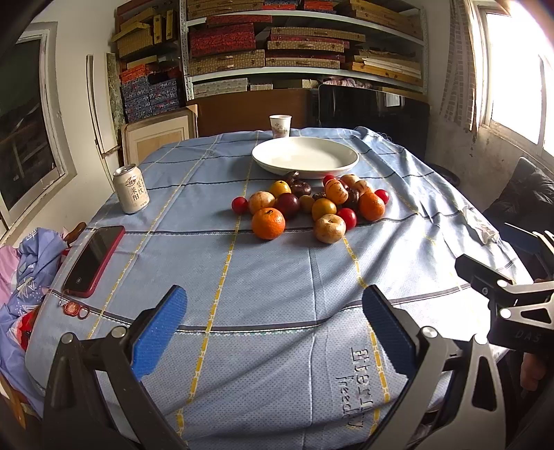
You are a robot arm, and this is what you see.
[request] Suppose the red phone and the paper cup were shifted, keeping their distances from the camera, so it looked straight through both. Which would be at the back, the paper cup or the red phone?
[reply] the paper cup
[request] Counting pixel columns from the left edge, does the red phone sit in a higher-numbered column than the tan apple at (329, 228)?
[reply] no
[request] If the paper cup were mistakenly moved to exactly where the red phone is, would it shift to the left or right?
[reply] left
